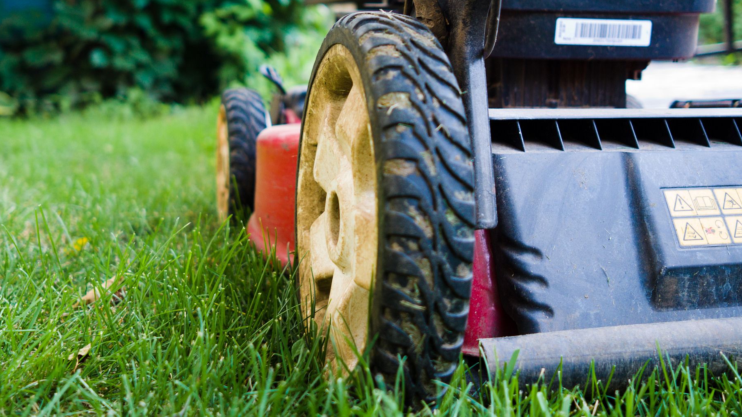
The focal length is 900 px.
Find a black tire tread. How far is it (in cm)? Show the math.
Pixel: (415, 199)
Endpoints: (401, 15), (432, 397)
Span in the image = sqrt((432 - 401)^2 + (397 - 15)^2) = 383 px
Physical span ≈ 19.8 cm
Distance from the camera = focal length * physical span / span in the image = 900 * 19.8 / 383 = 46.5 cm
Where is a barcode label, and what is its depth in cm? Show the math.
Pixel: (602, 32)
Endpoints: (555, 31), (651, 33)
Span in the image = sqrt((651 - 555)^2 + (33 - 31)^2) = 96 px
Physical span ≈ 7.0 cm
Distance from the camera = focal length * physical span / span in the image = 900 * 7.0 / 96 = 65.6 cm
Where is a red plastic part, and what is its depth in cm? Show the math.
Pixel: (276, 192)
Endpoints: (278, 259), (279, 125)
Span in the image = sqrt((279 - 278)^2 + (259 - 125)^2) = 134 px
Physical span ≈ 10.9 cm
Distance from the camera = focal length * physical span / span in the image = 900 * 10.9 / 134 = 73.2 cm
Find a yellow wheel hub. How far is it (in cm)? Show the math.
Pixel: (338, 208)
Endpoints: (336, 44), (343, 364)
Span in the image = sqrt((343 - 336)^2 + (364 - 44)^2) = 320 px
Physical span ≈ 19.5 cm
Distance from the camera = focal length * physical span / span in the image = 900 * 19.5 / 320 = 54.8 cm
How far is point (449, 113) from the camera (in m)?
0.474
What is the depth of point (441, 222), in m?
0.460
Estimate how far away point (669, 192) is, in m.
0.561
